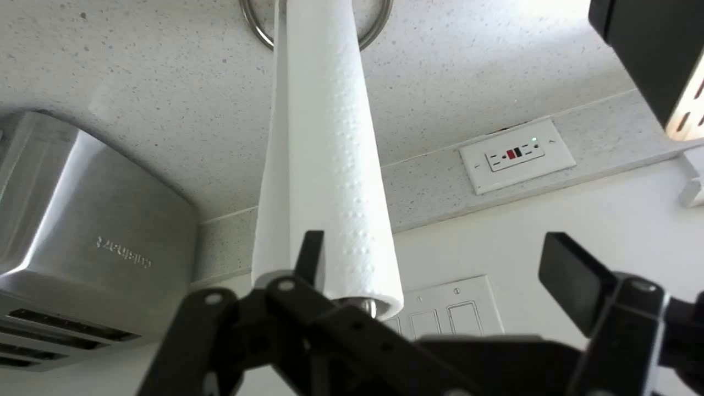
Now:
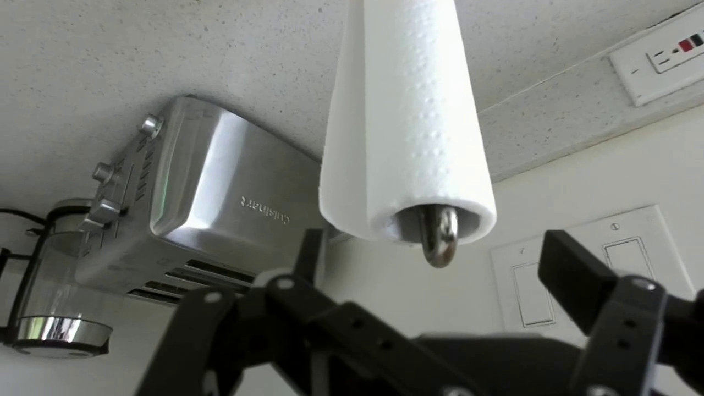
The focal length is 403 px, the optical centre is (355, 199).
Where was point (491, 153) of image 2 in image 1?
hidden
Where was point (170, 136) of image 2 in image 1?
[10, 157]
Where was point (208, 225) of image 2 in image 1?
[51, 269]
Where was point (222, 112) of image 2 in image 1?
[82, 136]
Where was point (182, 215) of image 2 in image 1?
[16, 255]
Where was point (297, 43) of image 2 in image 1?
[191, 84]
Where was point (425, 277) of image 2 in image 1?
hidden
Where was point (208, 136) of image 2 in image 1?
[63, 162]
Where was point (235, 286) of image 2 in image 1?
[64, 337]
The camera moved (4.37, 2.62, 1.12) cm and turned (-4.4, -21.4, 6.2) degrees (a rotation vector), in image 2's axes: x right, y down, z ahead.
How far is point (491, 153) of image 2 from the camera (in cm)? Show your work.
In image 1: hidden, so can't triangulate
Estimated depth ≈ 51.8 cm
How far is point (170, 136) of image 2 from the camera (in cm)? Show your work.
In image 1: (10, 157)
Lens distortion: small
Without the rotation = (10, 157) rotated by (4.4, 21.4, -6.2) degrees = (210, 160)
Parallax in x = 210 - 170 = 40 px
Pixels from centre = 210 - 355 = -145 px
Depth = (focal length × move right - pixels from centre × move ahead) / parallax = (403 × 4.37 - (-145) × 1.12) / 40 = (1761.11 - (-162.4)) / 40 = 1923.51 / 40 = 48.1 cm
